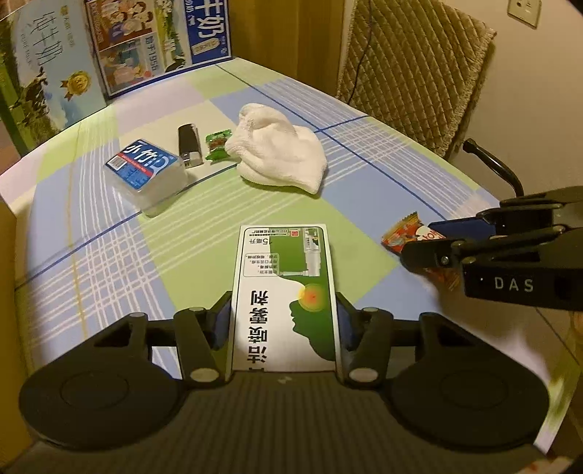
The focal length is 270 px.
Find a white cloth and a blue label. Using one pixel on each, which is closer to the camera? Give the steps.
White cloth: pixel (278, 154), depth ≈ 22.7 cm
Blue label: pixel (207, 18), depth ≈ 40.8 cm
Comparison: 22.7 < 40.8
Closer to the camera: white cloth
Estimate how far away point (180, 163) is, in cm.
22.9
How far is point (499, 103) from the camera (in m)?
0.485
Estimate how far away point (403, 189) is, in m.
0.244
